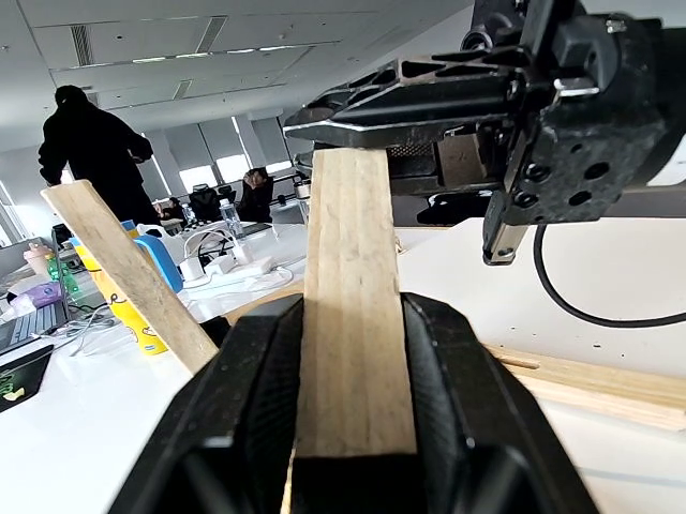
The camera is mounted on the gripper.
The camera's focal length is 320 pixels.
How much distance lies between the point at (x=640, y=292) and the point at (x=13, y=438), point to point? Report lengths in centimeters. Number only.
75.6

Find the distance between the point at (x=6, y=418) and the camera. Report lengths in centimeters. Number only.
45.4

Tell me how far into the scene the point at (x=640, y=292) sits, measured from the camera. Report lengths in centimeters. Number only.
34.4

